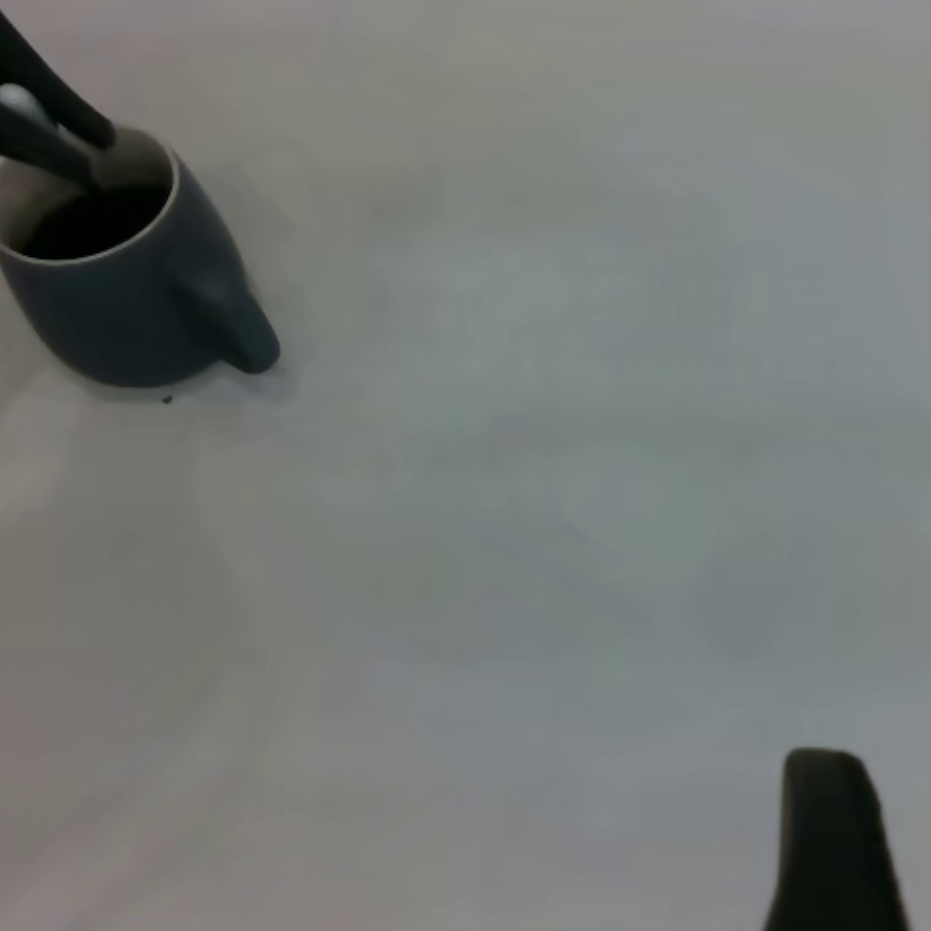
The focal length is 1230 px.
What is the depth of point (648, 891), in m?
0.448
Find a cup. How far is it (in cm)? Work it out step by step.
Position in the image: (142, 313)
Opposite edges: (27, 313), (224, 226)
Apparent size = √((224 - 27)² + (313 - 226)²) = 215 px
Actual size ≈ 8.8 cm
Distance from the camera = focal length · actual size / apparent size = 1230 · 8.8 / 215 = 50.3 cm
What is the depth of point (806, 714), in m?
0.481
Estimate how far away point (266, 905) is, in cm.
44.4
